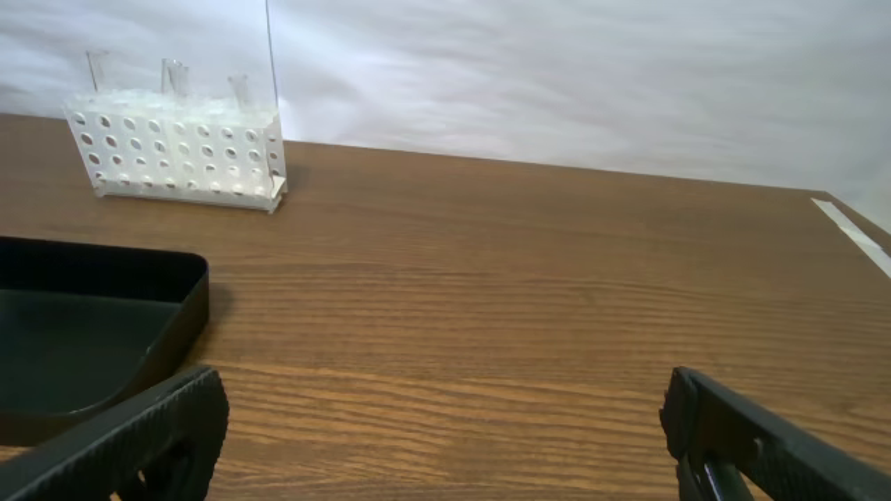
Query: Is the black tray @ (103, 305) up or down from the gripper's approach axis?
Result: down
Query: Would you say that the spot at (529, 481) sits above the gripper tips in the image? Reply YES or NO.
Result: NO
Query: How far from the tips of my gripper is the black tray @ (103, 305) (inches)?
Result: 13.4 in
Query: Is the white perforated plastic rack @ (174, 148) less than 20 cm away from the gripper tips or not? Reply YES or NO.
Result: NO
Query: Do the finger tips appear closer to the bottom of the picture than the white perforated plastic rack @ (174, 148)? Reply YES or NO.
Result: YES
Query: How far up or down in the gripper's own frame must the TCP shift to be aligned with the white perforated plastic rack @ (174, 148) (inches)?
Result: down by 1.6 in
